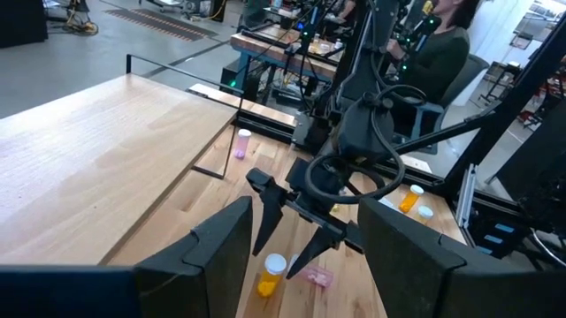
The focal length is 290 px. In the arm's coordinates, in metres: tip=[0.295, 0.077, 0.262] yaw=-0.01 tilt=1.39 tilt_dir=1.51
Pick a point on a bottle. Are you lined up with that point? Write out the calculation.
Bottle: at (276, 263)
Spot straight below the gripper: below the image
Offset right in the image ≈ 0.036 m
Offset up in the image ≈ 0.155 m
Image right, in the arm's axes = (cos(yaw), sin(yaw)) = (cos(-0.01), sin(-0.01)) = (1.000, -0.010)
Image up, in the arm's axes = (-sin(yaw), cos(yaw)) = (0.010, 1.000)
Move = offset right × image right + offset up × image up = 0.036 × (1.000, -0.010) + 0.155 × (0.010, 1.000) = (0.038, 0.155) m
New position = tip + move = (0.295, 0.077) + (0.038, 0.155) = (0.333, 0.232) m
Length of the move = √(0.038² + 0.155²) = 0.160 m
Lined up (within 0.02 m)? 0.160 ≥ 0.02, so no
